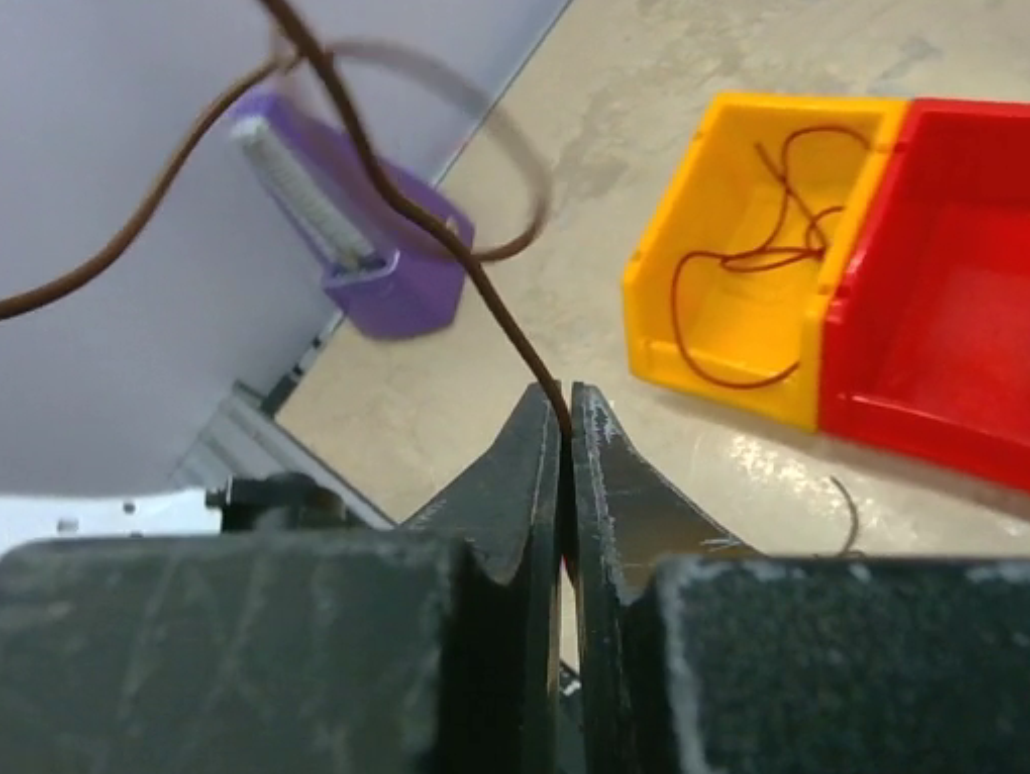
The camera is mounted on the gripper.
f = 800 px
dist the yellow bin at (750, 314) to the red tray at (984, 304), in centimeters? 13.0
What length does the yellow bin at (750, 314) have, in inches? 7.2
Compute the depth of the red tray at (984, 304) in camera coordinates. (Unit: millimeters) 428
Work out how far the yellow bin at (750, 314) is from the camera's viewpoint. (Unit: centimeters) 49.1
